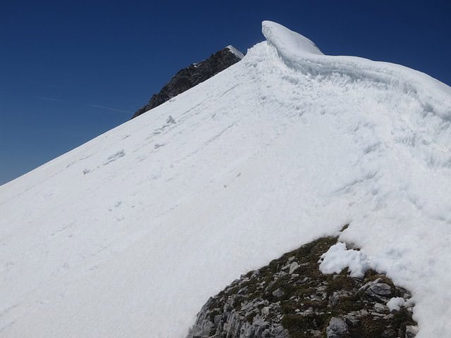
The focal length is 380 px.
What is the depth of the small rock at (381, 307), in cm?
790.2
